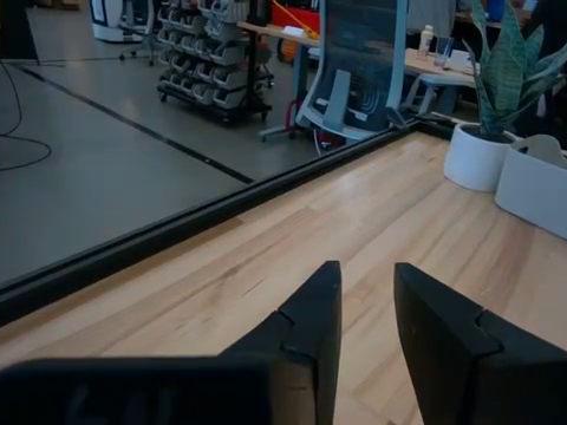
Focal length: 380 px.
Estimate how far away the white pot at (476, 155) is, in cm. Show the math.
Actual size ~ 7.5 cm
Edge pixels: (466, 188), (481, 138)
Size in the image = sqrt((481 - 466)**2 + (188 - 138)**2) = 52 px
Distance from the camera = focal length * actual size / size in the image = 380 * 7.5 / 52 = 54.8 cm
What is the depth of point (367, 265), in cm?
37.3
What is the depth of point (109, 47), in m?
4.95
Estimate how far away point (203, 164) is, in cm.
253.4
